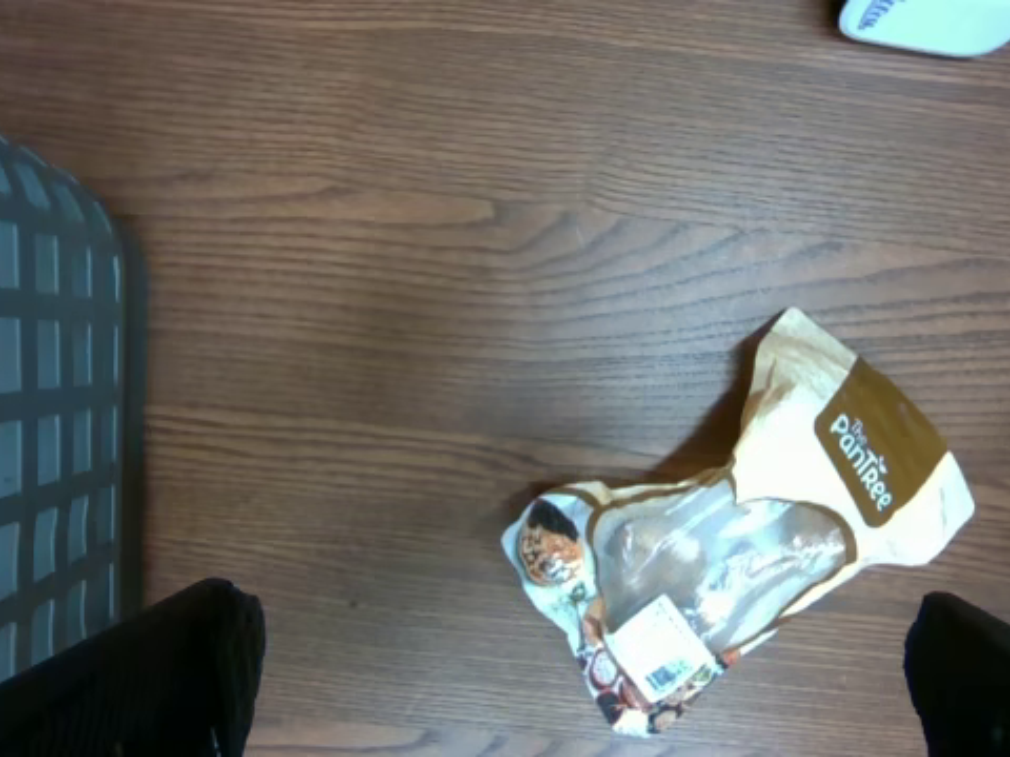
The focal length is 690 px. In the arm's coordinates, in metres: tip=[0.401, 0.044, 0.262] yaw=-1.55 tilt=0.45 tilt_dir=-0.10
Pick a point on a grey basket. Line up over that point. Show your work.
Grey basket: at (22, 419)
Where the gripper would land: (549, 438)
Gap right in the picture ≈ -0.188 m
Gap up in the picture ≈ 0.018 m
Picture right, in the arm's axes = (cos(yaw), sin(yaw)) = (cos(-1.55), sin(-1.55)) = (0.021, -1.000)
Picture up, in the arm's axes = (-sin(yaw), cos(yaw)) = (1.000, 0.021)
Move = gap right · picture right + gap up · picture up = -0.188 · (0.021, -1.000) + 0.018 · (1.000, 0.021) = (0.014, 0.188) m
Goal = tip + move = (0.401, 0.044) + (0.014, 0.188) = (0.415, 0.232) m
Distance to move = √(0.014² + 0.188²) = 0.189 m
Lined up before moving (within 0.02 m)? 0.189 ≥ 0.02, so no
